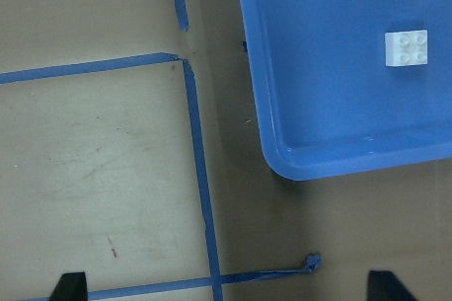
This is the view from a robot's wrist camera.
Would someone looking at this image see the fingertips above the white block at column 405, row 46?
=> No.
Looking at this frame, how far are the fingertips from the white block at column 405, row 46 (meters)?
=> About 0.347 m.
